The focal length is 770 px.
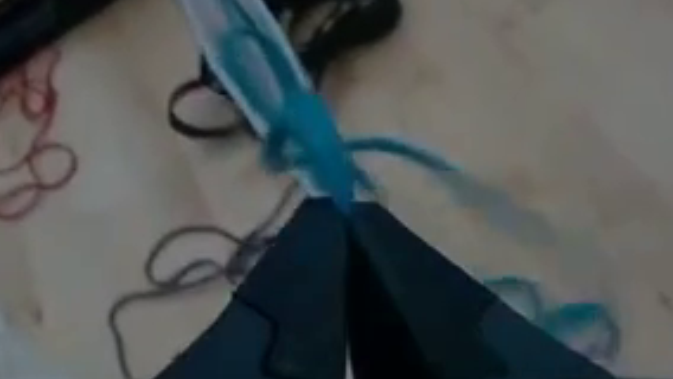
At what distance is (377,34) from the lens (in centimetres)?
51.3

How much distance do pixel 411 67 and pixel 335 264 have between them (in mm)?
425

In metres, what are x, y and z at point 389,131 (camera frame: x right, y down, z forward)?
(0.032, -0.037, 0.481)

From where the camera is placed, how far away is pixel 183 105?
54.3 cm

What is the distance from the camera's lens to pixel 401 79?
1.628 ft

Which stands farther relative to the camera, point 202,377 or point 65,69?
point 65,69

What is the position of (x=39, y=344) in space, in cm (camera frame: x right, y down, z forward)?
(-19.1, 9.9, 48.7)

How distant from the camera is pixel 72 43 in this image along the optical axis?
624 millimetres

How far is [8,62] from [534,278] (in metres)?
0.466

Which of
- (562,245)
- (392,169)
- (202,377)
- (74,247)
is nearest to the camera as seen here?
(202,377)

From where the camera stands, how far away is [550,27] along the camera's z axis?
479mm

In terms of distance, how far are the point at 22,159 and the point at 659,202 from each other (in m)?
0.439

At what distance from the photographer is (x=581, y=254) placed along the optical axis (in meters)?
0.407

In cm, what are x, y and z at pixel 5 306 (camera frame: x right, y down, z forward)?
(-22.4, 7.9, 51.1)

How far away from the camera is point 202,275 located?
47.4cm

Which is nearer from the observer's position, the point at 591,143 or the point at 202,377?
the point at 202,377

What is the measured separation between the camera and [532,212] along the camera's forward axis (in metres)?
0.426

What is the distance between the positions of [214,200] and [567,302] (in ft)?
0.729

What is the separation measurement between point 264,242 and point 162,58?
0.193m

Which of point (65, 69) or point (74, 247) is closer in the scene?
point (74, 247)

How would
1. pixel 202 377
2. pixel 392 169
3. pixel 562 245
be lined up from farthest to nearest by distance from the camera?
pixel 392 169
pixel 562 245
pixel 202 377

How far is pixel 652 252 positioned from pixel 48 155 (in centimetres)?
41.4

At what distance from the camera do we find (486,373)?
64 mm
